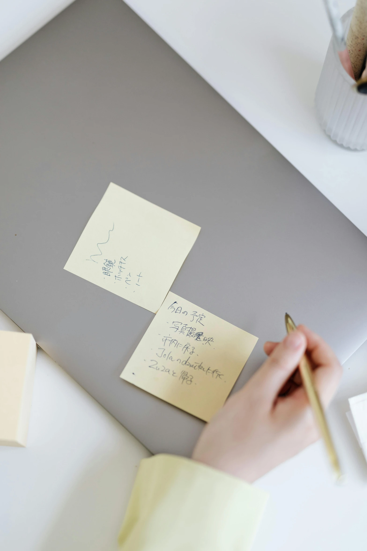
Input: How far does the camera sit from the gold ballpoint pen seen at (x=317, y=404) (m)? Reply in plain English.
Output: Measured from the camera, the gold ballpoint pen seen at (x=317, y=404) is 0.380 m away.
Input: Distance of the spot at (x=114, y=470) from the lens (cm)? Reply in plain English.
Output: Measured from the camera, the spot at (x=114, y=470) is 46.2 cm away.
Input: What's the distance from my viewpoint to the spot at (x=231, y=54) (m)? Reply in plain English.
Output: Measured from the camera, the spot at (x=231, y=54) is 0.529 m away.
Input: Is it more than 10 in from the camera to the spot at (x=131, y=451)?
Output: Yep.
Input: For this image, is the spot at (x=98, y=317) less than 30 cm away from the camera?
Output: Nope.
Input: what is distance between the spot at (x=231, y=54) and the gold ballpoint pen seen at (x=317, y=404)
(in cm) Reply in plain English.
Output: The distance from the spot at (x=231, y=54) to the gold ballpoint pen seen at (x=317, y=404) is 35.3 cm.
